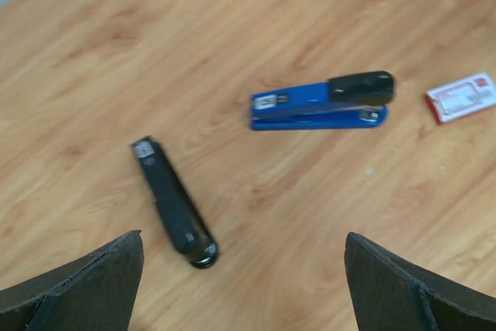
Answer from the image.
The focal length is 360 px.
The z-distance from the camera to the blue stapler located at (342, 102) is 348 millimeters.
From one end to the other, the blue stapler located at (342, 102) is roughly 140 millimeters.
